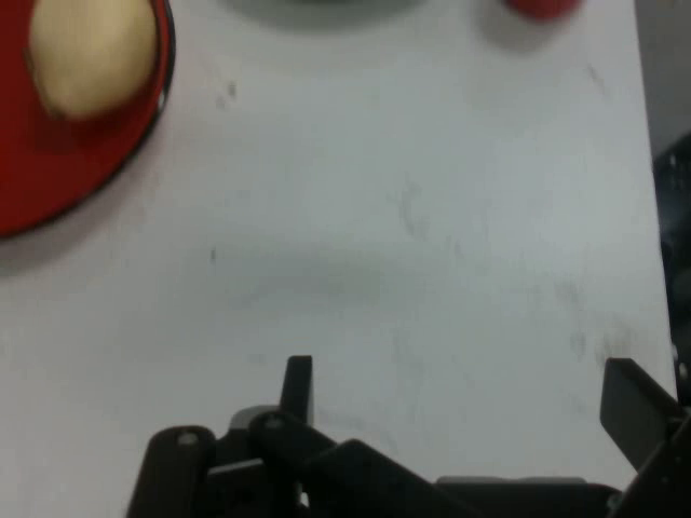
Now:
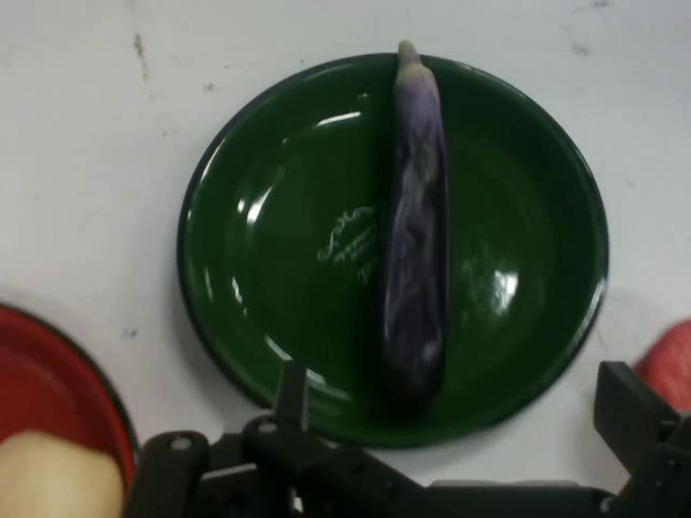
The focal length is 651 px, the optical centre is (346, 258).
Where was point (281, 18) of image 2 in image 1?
out of view
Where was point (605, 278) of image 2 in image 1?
out of view
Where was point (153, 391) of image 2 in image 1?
out of view
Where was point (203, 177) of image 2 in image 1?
out of view
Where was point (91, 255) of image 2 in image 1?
out of view
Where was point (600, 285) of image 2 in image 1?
out of view
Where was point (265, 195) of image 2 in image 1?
out of view
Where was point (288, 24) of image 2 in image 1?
out of view
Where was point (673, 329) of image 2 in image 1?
out of view
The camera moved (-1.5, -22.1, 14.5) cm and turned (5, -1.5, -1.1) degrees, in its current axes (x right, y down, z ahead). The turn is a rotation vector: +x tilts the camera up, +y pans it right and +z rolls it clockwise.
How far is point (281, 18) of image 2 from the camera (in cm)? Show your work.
Match in image 1: out of view, so can't triangulate
Depth by eye ≈ 44.3 cm
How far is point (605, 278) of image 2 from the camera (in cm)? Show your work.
Match in image 1: out of view, so can't triangulate
Depth by eye ≈ 33.2 cm
